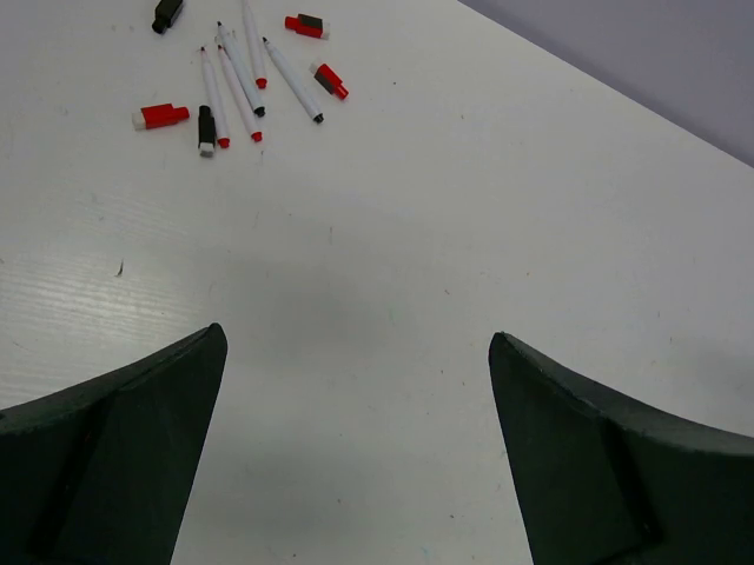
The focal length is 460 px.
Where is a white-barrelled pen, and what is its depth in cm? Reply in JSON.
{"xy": [308, 100], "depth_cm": 41.1}
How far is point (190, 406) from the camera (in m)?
0.121
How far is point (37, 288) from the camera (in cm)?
30.6
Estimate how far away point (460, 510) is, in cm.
41.1
